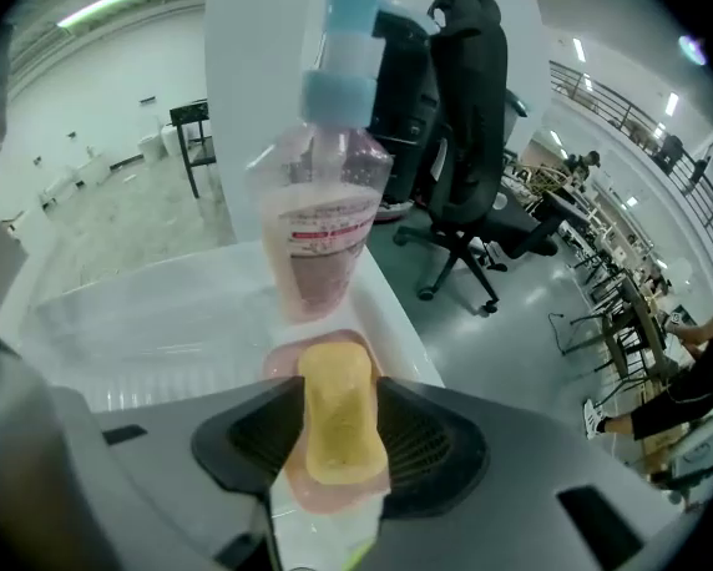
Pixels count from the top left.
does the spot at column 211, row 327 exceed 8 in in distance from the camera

no

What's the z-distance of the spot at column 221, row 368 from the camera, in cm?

That's 12.6 cm.

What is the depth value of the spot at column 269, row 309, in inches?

Roughly 6.4 in.

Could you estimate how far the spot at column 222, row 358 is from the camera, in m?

I'd estimate 0.131 m.

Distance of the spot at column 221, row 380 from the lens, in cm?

Its depth is about 12.1 cm.

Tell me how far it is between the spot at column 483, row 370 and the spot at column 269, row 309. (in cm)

About 94.4 cm.

